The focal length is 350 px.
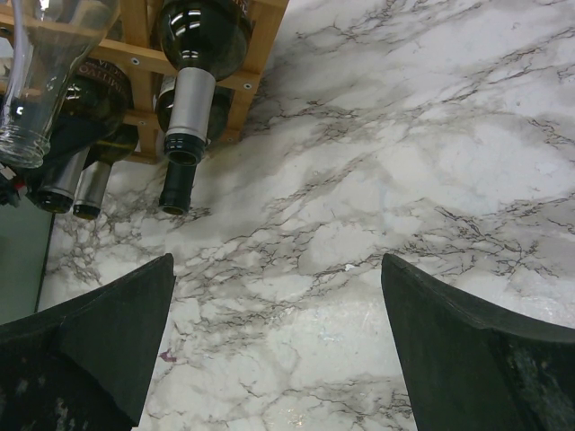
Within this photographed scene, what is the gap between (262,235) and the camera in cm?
38.4

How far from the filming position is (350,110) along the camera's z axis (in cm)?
38.1

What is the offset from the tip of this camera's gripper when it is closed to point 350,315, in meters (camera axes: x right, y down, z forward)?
(0.059, 0.066, 0.161)

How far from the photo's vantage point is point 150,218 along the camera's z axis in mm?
484

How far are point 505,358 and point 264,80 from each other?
458 millimetres

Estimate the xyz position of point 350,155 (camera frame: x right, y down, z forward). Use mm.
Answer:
(62, -64, 363)

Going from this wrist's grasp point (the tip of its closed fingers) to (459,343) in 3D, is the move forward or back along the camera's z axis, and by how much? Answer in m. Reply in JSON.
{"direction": "back", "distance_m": 0.070}

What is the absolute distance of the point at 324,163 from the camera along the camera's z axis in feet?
1.231

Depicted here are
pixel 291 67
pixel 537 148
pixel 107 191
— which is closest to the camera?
pixel 537 148

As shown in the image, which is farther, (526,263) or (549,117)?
(549,117)

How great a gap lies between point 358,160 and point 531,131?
0.148m

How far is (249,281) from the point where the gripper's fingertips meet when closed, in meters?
0.231

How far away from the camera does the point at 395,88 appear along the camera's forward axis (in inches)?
14.29

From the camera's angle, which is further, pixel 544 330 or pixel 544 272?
pixel 544 272

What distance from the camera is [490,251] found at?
0.274 m

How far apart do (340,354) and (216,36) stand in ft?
0.910

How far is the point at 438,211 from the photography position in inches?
11.89

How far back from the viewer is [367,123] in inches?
14.41

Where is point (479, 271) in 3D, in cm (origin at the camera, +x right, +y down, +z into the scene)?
(14.7, 4.2, 27.3)

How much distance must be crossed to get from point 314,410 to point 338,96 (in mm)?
319

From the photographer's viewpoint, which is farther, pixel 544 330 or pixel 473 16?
pixel 473 16

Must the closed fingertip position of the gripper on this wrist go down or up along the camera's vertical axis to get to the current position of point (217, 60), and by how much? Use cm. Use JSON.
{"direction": "up", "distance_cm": 14.2}

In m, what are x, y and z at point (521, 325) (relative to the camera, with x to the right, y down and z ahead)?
(0.049, 0.023, 0.074)

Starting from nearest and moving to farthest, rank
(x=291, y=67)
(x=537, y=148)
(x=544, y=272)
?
(x=544, y=272) → (x=537, y=148) → (x=291, y=67)

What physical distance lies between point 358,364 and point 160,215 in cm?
32.1

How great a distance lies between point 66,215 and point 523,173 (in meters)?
0.651

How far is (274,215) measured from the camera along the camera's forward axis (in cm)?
38.4
